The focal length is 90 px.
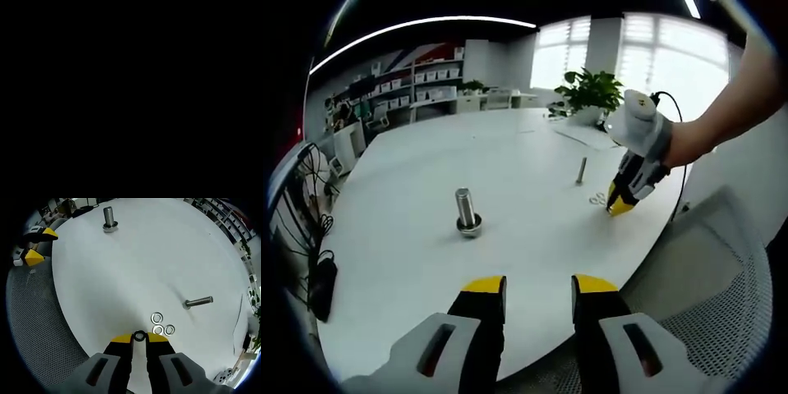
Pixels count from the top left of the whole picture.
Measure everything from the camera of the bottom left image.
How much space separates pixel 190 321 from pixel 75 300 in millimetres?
215

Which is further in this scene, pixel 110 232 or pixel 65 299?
pixel 110 232

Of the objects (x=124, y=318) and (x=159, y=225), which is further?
(x=159, y=225)

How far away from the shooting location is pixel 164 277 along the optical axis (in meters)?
0.146

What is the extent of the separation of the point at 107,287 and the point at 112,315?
4.5 cm

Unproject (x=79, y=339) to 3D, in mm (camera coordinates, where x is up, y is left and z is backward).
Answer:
(-79, 101, -115)

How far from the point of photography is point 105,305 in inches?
5.15

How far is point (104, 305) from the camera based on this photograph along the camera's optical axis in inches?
5.14

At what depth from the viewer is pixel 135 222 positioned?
17.5 cm

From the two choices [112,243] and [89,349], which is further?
[112,243]

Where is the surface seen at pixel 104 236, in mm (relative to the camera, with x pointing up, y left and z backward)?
(141, 74, -159)

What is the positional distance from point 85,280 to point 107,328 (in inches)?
3.66

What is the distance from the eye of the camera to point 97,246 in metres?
0.152

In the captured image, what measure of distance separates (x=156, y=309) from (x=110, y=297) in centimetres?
7.5

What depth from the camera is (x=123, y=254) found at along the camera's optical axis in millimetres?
150

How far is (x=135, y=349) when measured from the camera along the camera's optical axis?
12.0cm

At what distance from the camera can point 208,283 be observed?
6.00 inches
